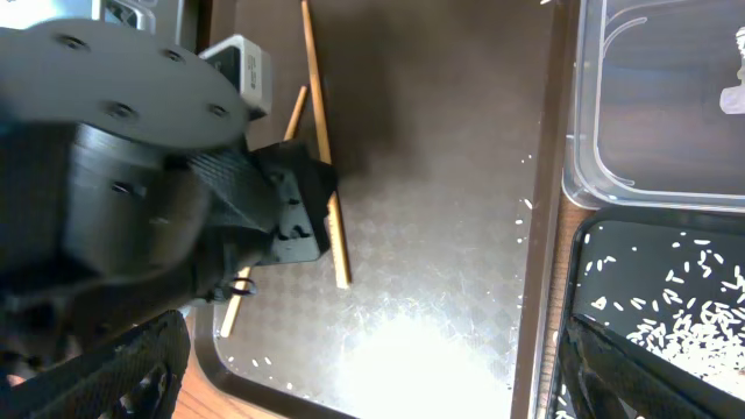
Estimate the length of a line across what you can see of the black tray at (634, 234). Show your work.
True size ≈ 6.5 cm
Opposite edges: (652, 210), (652, 319)
Size in the image = 319 - 210 = 109 px
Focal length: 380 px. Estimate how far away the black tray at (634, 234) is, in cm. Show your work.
Distance = focal length · true size / size in the image = 380 · 6.5 / 109 = 22.7 cm
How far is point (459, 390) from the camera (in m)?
0.27
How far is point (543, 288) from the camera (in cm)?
24.7
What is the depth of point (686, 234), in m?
0.22
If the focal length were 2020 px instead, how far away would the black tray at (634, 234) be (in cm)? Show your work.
Distance = focal length · true size / size in the image = 2020 · 6.5 / 109 = 120.5 cm
